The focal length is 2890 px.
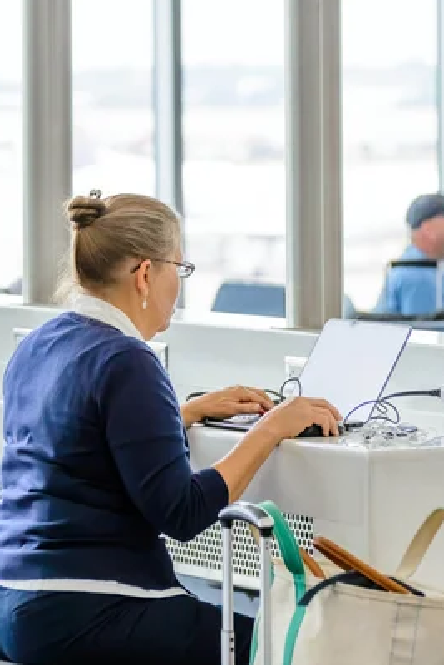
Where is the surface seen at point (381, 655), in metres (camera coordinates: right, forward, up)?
(0.19, 3.42, -0.38)

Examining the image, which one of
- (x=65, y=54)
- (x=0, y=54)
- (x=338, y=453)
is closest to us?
(x=338, y=453)

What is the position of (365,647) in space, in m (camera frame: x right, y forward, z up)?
(0.17, 3.43, -0.37)

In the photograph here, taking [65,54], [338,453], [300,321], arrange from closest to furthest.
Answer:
[338,453] < [300,321] < [65,54]

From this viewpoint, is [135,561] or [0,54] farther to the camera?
[0,54]

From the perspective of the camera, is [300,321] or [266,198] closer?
[300,321]

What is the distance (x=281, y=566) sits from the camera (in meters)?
3.62

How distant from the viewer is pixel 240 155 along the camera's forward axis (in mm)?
14352

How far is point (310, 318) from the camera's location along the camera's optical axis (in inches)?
242

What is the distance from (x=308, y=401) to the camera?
13.8ft

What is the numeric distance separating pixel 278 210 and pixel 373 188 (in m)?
0.51

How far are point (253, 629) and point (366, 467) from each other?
27cm

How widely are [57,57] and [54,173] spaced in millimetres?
290

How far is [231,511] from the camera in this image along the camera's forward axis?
11.8 feet

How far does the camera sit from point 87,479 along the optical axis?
3.99 meters

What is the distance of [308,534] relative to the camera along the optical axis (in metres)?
4.50

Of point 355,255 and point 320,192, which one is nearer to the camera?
point 320,192

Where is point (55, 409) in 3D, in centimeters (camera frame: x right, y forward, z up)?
(-23, 401, -11)

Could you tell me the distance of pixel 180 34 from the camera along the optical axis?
45.3 ft

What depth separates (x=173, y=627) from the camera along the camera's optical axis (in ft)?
13.0

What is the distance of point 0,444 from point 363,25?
352 inches

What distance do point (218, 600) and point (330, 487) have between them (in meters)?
2.98

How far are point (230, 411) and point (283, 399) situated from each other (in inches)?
7.7
